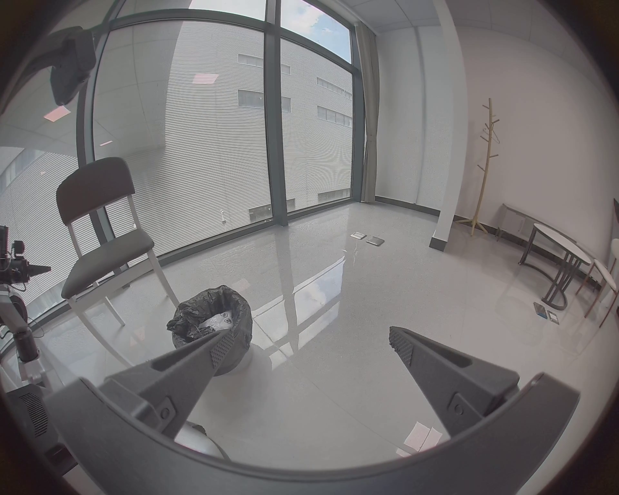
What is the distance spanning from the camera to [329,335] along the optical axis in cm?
62.7

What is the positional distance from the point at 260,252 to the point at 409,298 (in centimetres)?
102.1

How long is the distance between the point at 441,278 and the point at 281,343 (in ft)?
3.297

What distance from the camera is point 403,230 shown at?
154.3cm

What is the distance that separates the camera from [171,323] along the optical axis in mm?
358

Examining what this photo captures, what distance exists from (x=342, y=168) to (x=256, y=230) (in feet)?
5.103

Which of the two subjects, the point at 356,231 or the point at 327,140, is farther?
the point at 327,140

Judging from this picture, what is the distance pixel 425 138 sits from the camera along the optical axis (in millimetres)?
1732

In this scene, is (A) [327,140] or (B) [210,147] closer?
(B) [210,147]

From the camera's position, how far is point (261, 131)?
132.5 cm

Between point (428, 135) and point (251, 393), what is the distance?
2.961 metres

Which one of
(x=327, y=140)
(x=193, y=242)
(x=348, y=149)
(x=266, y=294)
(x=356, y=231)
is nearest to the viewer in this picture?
(x=266, y=294)

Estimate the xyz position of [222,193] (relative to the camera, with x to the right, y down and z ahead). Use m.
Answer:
(-0.742, -0.464, 1.293)

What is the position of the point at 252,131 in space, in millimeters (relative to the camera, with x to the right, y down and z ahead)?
(-513, -1049, 1269)

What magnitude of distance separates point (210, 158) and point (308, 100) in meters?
1.250

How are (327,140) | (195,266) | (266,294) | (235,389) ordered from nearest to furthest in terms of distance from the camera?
1. (235,389)
2. (266,294)
3. (195,266)
4. (327,140)

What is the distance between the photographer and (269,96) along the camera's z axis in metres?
1.151

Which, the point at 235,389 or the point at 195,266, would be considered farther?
the point at 195,266

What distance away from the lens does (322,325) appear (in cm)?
67.6

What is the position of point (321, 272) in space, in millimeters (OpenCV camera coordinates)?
(72, 146, 1000)

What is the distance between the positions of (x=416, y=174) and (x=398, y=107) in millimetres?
1015

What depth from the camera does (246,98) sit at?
1.102 meters

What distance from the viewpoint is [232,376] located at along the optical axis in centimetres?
46.3
